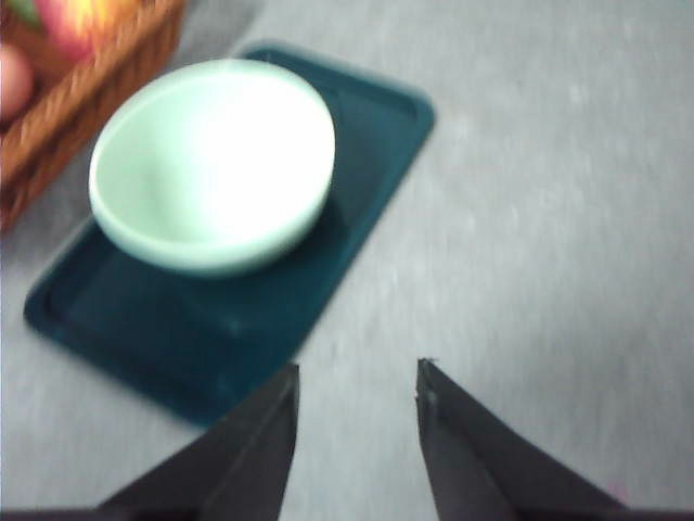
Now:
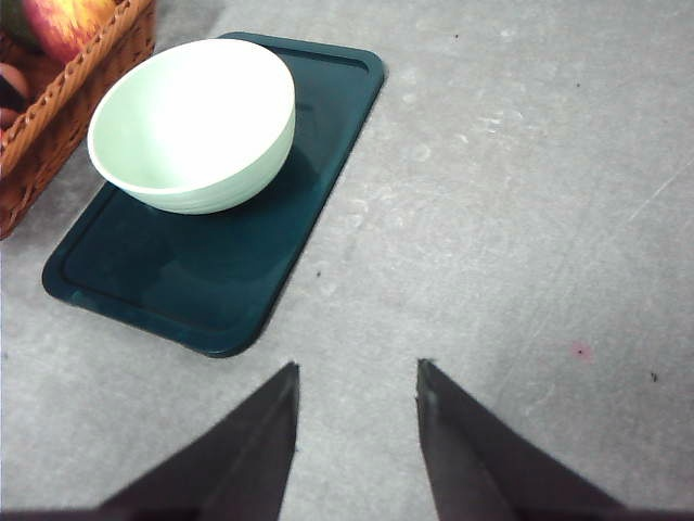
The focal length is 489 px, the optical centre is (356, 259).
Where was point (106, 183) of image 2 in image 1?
hidden
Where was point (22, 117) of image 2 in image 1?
[19, 123]
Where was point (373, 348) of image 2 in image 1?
[385, 453]
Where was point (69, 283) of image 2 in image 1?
[55, 317]
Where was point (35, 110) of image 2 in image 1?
[34, 118]
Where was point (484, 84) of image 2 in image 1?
[544, 147]
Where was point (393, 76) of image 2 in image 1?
[442, 123]
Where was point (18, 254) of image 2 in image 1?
[4, 267]
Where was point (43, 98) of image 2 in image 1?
[45, 104]
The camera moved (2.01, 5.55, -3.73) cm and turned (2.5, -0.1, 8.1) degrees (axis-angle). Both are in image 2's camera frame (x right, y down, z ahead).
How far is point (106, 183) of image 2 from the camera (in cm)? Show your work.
Same point in image 1: hidden, so can't triangulate
Estimated depth ≈ 37.0 cm
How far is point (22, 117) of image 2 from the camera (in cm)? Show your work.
Same point in image 1: (19, 123)
Lens distortion: small
Corrected for the turn = (19, 123) rotated by (-2.5, 0.1, -8.1) degrees = (9, 194)
Shift in y = 194 − 117 = 77 px
Pixels from centre = 194 − 259 = -65 px
Depth = (focal length × move down − pixels from centre × move ahead) / shift = (489 × 5.55 − (-65) × (-3.73)) / 77 = (2713.95 − 242.45) / 77 = 2471.5 / 77 = 32.1 cm
